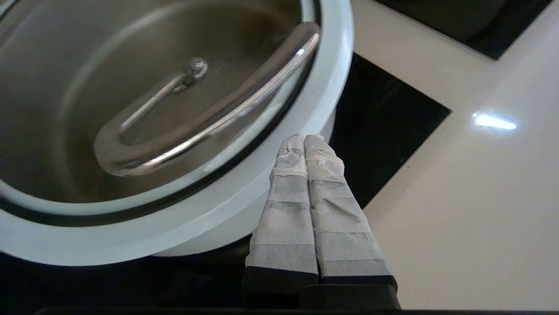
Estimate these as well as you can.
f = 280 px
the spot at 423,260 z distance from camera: 250 mm
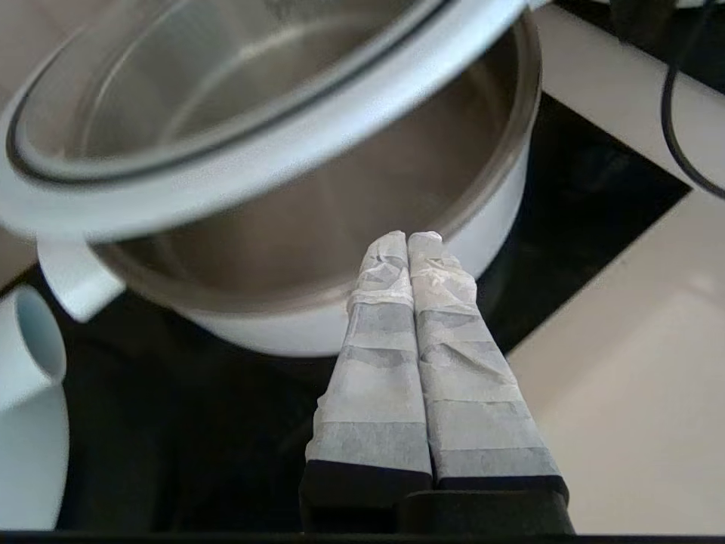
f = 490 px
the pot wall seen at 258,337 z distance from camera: 313 mm
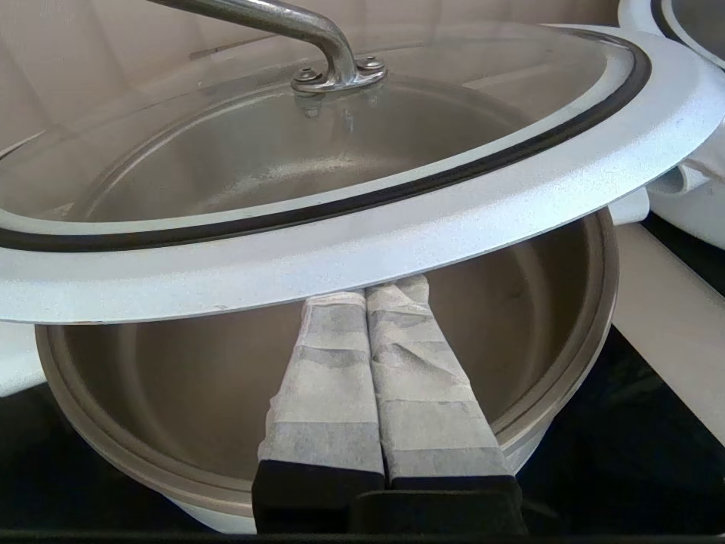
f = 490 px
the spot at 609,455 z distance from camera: 309 mm
